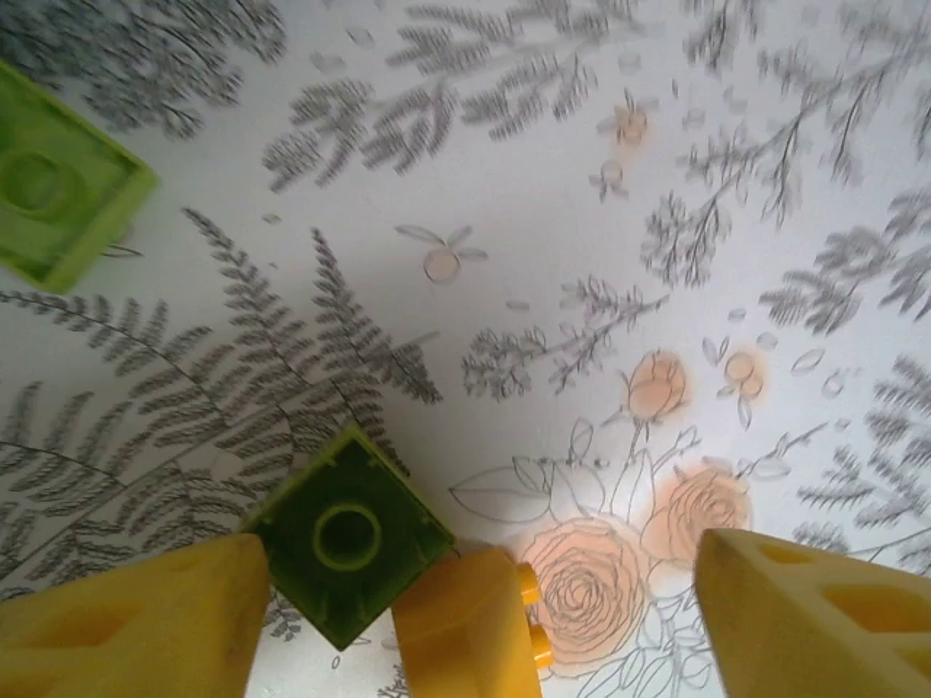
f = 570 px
Q1. Could you tell me the width of the small green plastic brick located at <351, 537> (m)?
A1. 0.031

